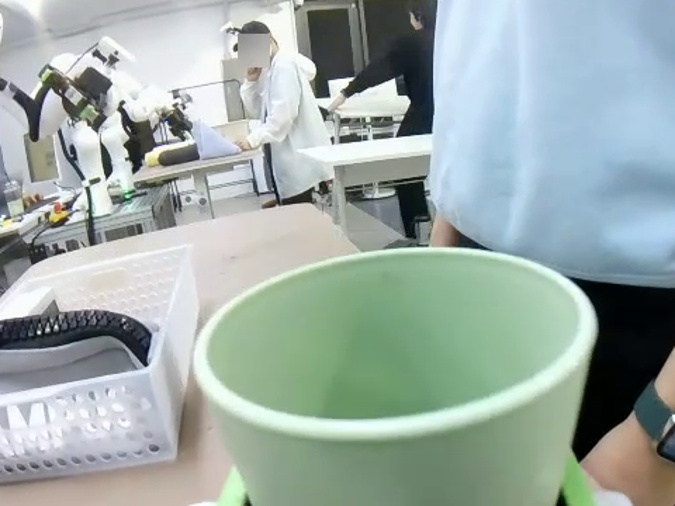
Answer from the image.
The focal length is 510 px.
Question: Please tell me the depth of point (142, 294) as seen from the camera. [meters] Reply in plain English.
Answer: Approximately 0.538m.

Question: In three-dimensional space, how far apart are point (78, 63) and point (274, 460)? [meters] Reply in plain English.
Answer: Roughly 0.914m.

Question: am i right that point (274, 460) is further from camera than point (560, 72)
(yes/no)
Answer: no

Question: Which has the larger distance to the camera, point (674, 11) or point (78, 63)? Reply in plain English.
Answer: Point (78, 63) is more distant.

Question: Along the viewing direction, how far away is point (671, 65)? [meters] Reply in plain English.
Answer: I'd estimate 0.246m.

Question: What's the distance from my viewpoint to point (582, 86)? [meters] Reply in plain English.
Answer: Around 0.285m.

